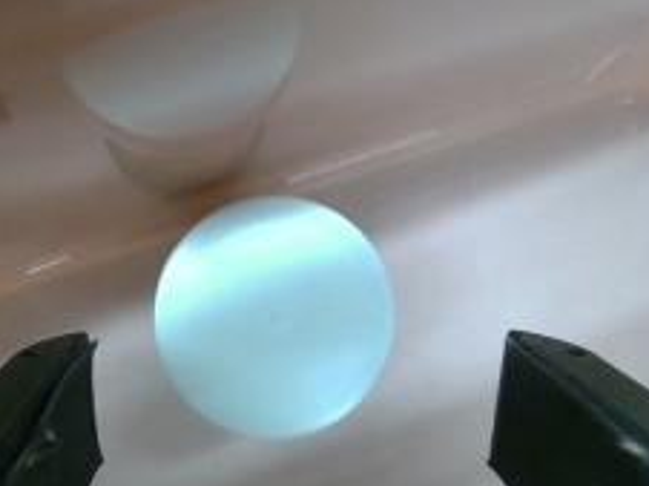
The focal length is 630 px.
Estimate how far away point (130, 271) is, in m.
0.153
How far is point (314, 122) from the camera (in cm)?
15.2
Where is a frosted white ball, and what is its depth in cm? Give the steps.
Position in the image: (274, 317)
Edge pixels: (274, 196), (274, 438)
Size in pixels = 438 - 196 = 242 px
Actual size ~ 4.0 cm
Distance = focal length * actual size / size in pixels = 630 * 4.0 / 242 = 10.4 cm
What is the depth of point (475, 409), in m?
0.165
